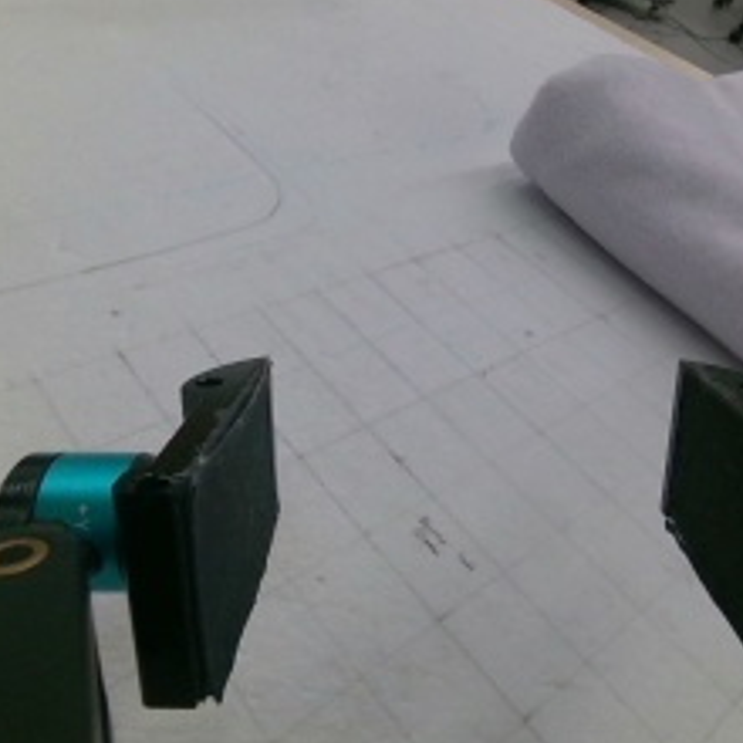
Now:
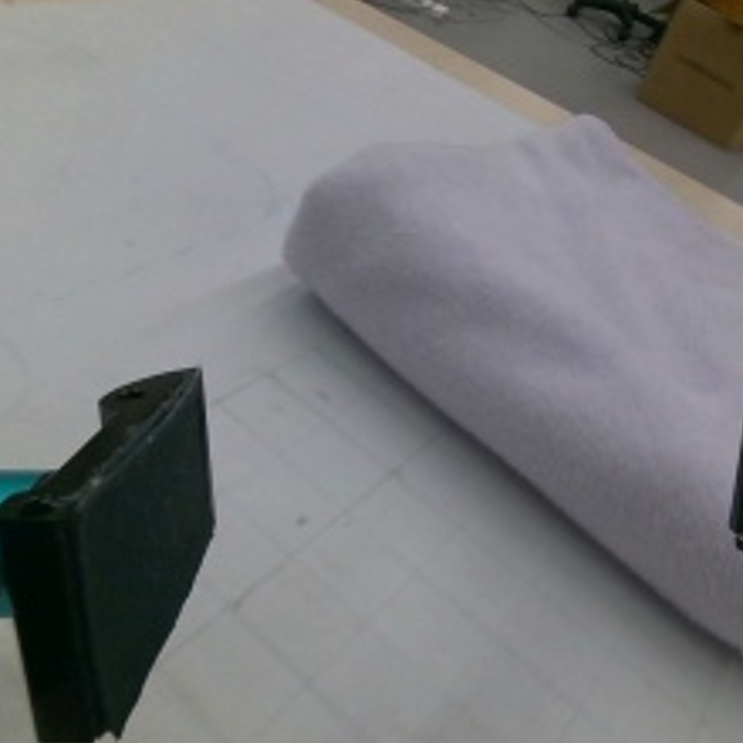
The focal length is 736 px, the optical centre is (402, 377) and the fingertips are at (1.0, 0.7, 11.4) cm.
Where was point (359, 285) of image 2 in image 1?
[581, 164]
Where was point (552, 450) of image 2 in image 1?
out of view
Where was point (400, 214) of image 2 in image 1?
[622, 106]
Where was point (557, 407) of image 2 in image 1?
out of view
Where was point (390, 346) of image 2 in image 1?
[602, 218]
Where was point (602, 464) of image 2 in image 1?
out of view
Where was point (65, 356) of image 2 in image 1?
[339, 199]
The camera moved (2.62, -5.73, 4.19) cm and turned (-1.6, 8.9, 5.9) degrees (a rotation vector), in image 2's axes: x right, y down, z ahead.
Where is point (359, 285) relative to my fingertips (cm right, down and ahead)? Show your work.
In image 1: (581, 164)
Lens distortion: small
With the camera's turn undone = (581, 164) rotated by (1.6, -8.9, -5.9) degrees = (441, 135)
Shift in y = 135 - 285 = -150 px
Pixels from centre = 135 - 377 = -242 px
Depth = (focal length × move down - pixels from centre × move ahead) / shift = (736 × (-5.73) - (-242) × 4.19) / (-150) = (-4217.28 - (-1013.98)) / (-150) = -3203.3 / (-150) = 21.4 cm
Right of the camera = (x - centre x) × depth / focal length = (359 - 402) × 21.4 / 736 = -1.3 cm
Down from the camera = (y - centre y) × depth / focal length = (285 - 377) × 21.4 / 736 = -2.7 cm
Offset = (right, down, depth) - fingertips = (-1.3, -2.7, 21.4) - (1.0, 0.7, 11.4) = (-2.3, -3.4, 10.0) cm
Is that point where the fingertips would close? no
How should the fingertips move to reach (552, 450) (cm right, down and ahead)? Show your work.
In image 1: out of view, so can't triangulate
Depth by eye ≈ 19.0 cm
Right of the camera = (x - centre x) × depth / focal length = (552 - 402) × 19.0 / 736 = 3.9 cm
Down from the camera = (y - centre y) × depth / focal length = (450 - 377) × 19.0 / 736 = 1.9 cm
Offset = (right, down, depth) - fingertips = (3.9, 1.9, 19.0) - (1.0, 0.7, 11.4) = (2.9, 1.2, 7.6) cm
Is that point where the fingertips would close? no
